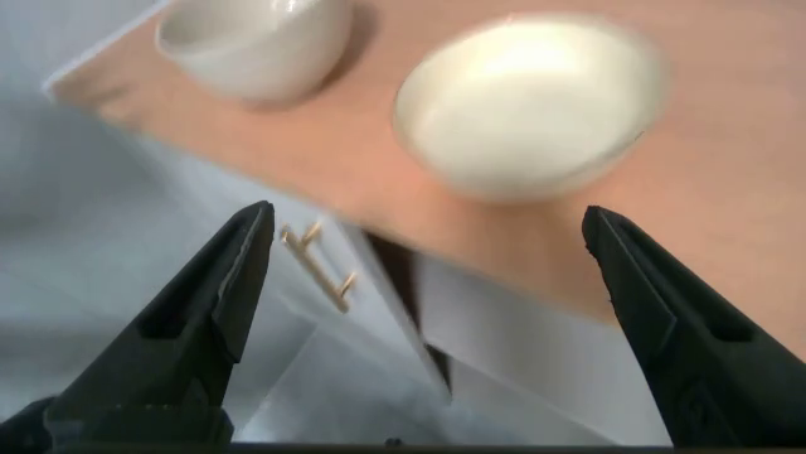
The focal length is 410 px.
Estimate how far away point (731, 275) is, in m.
0.155
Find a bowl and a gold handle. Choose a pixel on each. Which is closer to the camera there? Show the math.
Bowl: pixel (527, 105), depth ≈ 24.7 cm
Gold handle: pixel (297, 244), depth ≈ 34.7 cm
Depths: 24.7 < 34.7
Answer: bowl
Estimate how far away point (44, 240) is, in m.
0.532
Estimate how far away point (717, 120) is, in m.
0.207
